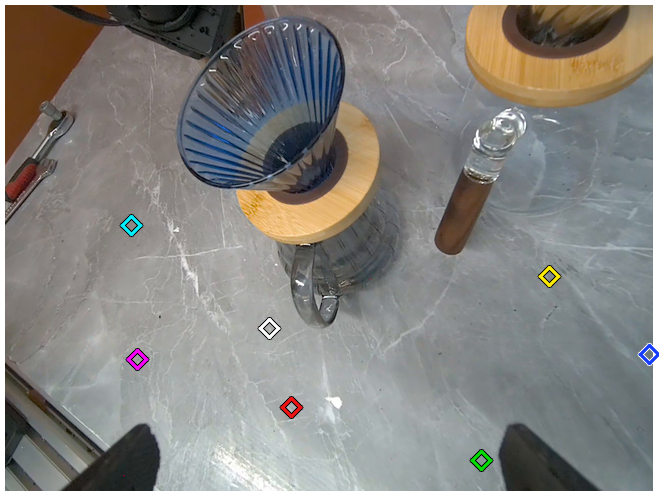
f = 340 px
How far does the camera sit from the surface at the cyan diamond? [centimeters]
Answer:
41.2
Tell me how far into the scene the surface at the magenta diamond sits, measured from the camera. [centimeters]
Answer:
33.9
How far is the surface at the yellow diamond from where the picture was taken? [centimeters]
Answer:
25.3
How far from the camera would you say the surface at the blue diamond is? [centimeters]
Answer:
21.9
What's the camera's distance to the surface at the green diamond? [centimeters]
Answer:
22.7
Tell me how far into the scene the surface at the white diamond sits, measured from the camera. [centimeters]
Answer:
30.8
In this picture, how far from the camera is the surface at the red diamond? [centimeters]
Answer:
27.7
